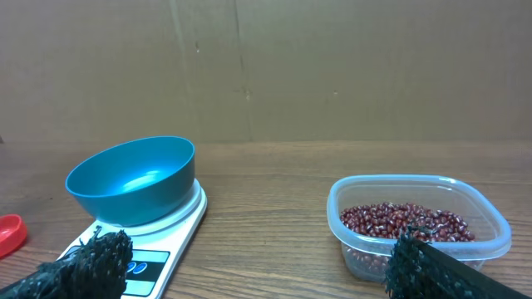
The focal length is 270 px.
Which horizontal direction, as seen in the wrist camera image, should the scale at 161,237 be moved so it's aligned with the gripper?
right
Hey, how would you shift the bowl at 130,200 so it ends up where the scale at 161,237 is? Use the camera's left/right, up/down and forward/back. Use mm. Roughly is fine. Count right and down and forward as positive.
[22, 54, 36]
